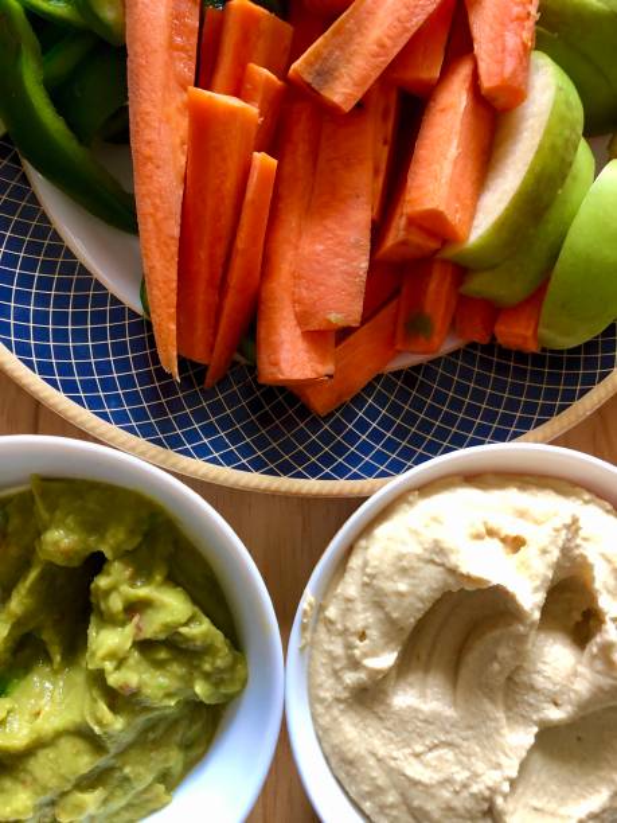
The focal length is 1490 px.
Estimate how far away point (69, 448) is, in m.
0.384
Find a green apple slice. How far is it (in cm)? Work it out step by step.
Location: (524, 167)
Edges: (479, 266), (565, 73)
Apparent size = √((565 - 479)² + (266 - 73)²) = 211 px
Real size ≈ 5.9 cm
Depth = focal length × real size / apparent size = 1490 × 5.9 / 211 = 41.7 cm
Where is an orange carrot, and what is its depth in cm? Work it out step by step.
Location: (281, 258)
Edges: (284, 382), (295, 97)
Apparent size = √((295 - 284)² + (382 - 97)²) = 285 px
Real size ≈ 8.2 cm
Depth = focal length × real size / apparent size = 1490 × 8.2 / 285 = 42.9 cm
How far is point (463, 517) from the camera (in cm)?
40.6
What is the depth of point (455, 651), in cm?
41.1
